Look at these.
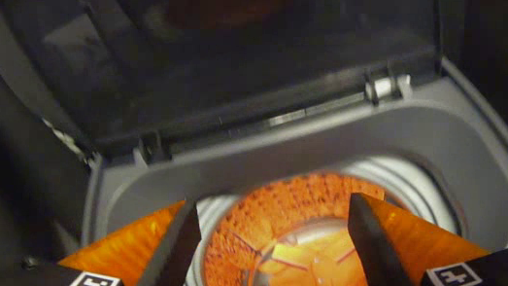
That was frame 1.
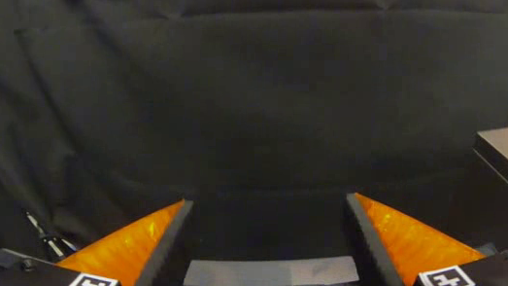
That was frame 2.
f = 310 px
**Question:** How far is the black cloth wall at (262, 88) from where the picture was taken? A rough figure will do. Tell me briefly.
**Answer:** 0.49 m or so.

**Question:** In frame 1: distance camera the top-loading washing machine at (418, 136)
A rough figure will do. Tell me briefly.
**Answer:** About 0.29 m from the camera.

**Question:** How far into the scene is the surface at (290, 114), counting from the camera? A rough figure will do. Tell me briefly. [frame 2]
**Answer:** Looks like 0.50 m.

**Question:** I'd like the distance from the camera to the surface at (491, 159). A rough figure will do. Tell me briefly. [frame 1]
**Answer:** The depth is 0.20 m.

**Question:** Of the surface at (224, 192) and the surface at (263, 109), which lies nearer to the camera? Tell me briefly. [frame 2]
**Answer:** Looks like the surface at (263, 109).

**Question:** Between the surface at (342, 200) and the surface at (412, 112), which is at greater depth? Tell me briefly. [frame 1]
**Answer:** The surface at (342, 200) lies farther out.

